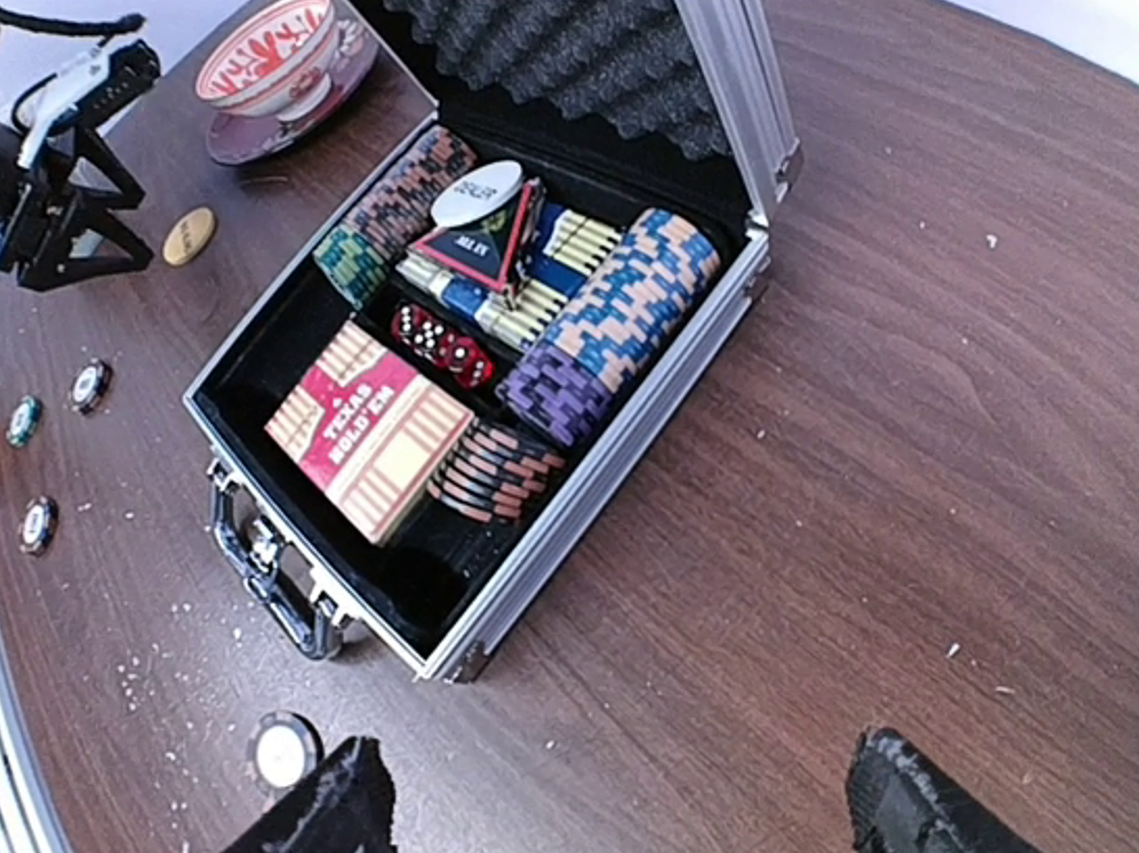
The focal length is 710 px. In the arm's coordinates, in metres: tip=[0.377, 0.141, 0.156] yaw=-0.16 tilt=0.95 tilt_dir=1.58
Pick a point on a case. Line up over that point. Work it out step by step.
Case: at (588, 40)
Spot straight below the gripper: (720, 767)
Offset right in the picture ≈ -0.017 m
Offset up in the picture ≈ 0.234 m
Picture right, in the arm's axes = (cos(yaw), sin(yaw)) = (cos(-0.16), sin(-0.16)) = (0.987, -0.159)
Picture up, in the arm's axes = (-sin(yaw), cos(yaw)) = (0.159, 0.987)
Move = offset right × picture right + offset up × picture up = -0.017 × (0.987, -0.159) + 0.234 × (0.159, 0.987) = (0.020, 0.234) m
Target = tip + move = (0.377, 0.141) + (0.020, 0.234) = (0.397, 0.375) m
Distance to move = √(0.020² + 0.234²) = 0.235 m
Lined up before the move (within 0.02 m)? 0.235 ≥ 0.02, so no
